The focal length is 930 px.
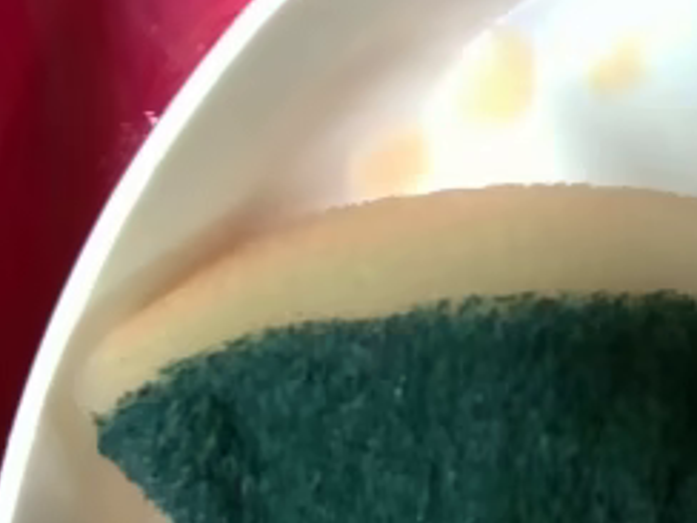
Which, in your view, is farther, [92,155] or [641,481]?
[92,155]

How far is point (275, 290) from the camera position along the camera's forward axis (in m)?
0.08

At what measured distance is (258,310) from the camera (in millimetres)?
82

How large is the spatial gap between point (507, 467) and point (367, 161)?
0.110ft

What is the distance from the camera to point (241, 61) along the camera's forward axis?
8.3 centimetres

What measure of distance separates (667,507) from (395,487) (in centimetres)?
2.2

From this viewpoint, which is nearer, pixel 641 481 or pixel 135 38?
pixel 641 481

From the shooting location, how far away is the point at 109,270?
88mm

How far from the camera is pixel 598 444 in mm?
70

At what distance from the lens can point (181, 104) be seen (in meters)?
0.08

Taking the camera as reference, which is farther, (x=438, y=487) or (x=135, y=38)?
(x=135, y=38)

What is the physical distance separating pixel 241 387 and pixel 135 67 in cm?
3.4

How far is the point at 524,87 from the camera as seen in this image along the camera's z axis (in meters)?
0.09

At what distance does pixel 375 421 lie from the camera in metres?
0.07

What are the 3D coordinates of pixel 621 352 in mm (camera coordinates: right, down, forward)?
(22, 7, 71)

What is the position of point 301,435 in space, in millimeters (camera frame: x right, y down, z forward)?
(-4, 14, 75)

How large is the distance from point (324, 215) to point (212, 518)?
0.096 ft

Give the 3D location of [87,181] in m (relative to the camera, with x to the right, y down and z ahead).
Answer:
(-0.024, -0.007, 0.093)

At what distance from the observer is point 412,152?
0.295 feet

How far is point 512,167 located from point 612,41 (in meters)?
0.01
